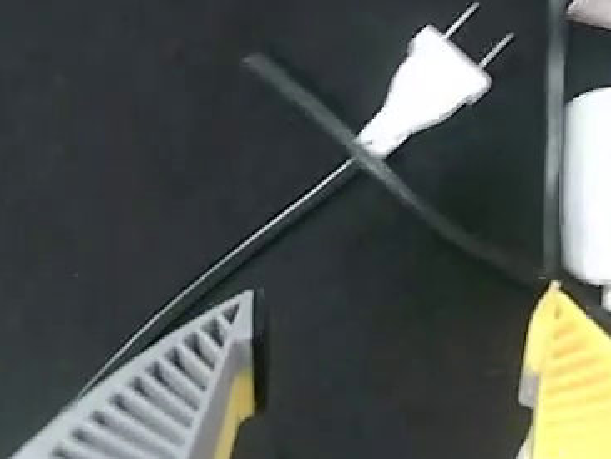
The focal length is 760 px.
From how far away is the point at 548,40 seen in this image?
0.213 metres

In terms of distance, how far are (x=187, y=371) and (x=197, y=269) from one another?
0.340 ft

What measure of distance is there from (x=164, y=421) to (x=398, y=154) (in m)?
0.131

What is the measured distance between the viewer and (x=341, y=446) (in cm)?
20.7

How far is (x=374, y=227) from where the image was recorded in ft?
0.693

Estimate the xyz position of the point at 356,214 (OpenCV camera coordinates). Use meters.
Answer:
(0.014, -0.004, 0.212)

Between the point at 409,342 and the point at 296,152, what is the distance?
0.061m

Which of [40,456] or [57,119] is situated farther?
[57,119]

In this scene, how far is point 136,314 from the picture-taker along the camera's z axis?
8.36 inches

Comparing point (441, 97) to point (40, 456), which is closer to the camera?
point (40, 456)

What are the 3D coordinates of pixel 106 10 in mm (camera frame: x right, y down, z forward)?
(-59, -64, 220)

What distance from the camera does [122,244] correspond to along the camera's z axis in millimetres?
214

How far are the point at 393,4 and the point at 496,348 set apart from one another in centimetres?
10.1

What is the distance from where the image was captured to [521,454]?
8.07 inches

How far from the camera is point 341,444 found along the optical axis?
208 mm

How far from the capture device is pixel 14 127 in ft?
0.716
